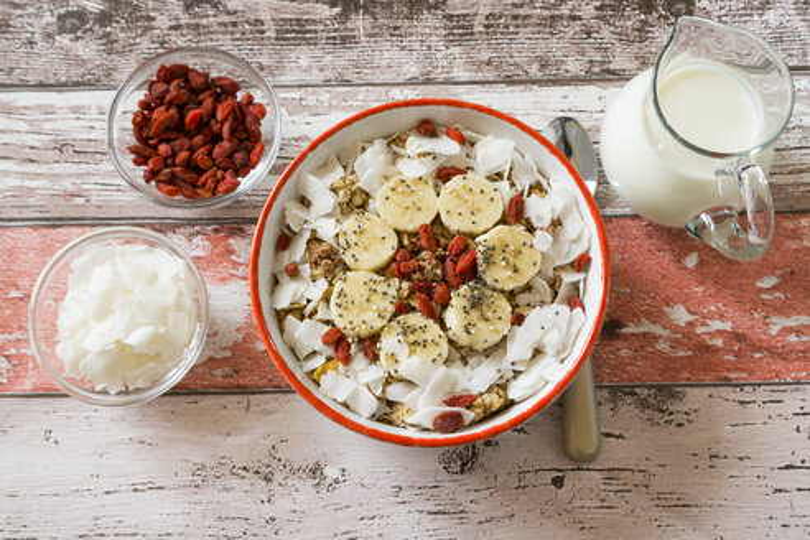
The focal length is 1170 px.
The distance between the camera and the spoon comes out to 574 millimeters.
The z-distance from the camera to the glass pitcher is 549 millimeters.
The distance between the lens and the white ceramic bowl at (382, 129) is 566 millimeters.
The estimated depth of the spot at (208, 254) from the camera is 606 millimeters.
